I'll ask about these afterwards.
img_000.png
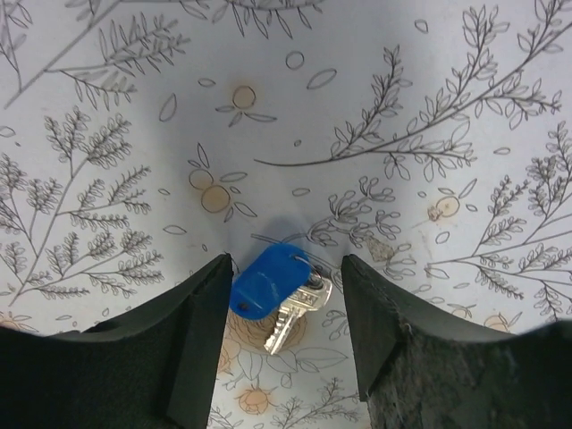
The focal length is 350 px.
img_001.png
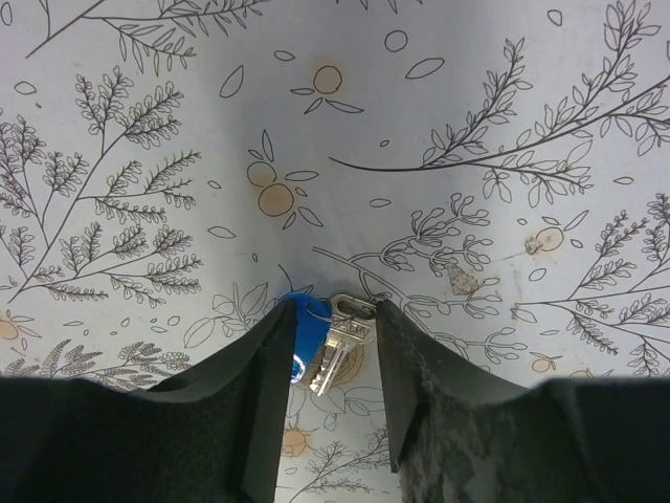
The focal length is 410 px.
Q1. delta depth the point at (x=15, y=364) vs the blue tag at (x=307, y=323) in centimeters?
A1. Just about 3.4 cm.

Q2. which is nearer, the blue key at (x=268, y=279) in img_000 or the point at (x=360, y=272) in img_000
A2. That would be the point at (x=360, y=272) in img_000.

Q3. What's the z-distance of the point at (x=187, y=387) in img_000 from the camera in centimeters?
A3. 8.5 cm from the camera.

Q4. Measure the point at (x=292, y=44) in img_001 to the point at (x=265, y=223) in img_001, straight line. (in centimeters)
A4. Best guess: 5.8 cm.

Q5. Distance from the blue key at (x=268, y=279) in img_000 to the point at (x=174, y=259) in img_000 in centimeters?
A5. Somewhere around 4.4 cm.

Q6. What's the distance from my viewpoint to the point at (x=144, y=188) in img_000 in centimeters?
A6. Close to 14.5 cm.

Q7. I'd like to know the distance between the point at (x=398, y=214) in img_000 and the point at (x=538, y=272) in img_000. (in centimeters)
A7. About 6.7 cm.

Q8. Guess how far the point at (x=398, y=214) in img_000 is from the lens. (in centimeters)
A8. 14.2 cm.

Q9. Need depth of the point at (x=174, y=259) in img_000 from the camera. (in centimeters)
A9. Around 15.8 cm.

